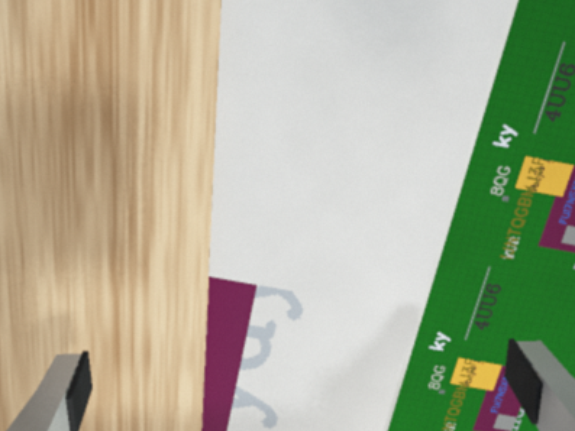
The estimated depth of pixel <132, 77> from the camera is 19.5cm.
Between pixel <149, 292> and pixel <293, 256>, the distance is 4.4cm.
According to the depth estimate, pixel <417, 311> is 22.4cm from the camera.
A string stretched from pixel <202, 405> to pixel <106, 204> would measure 7.3cm.
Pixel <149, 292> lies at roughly 21.9cm from the camera.
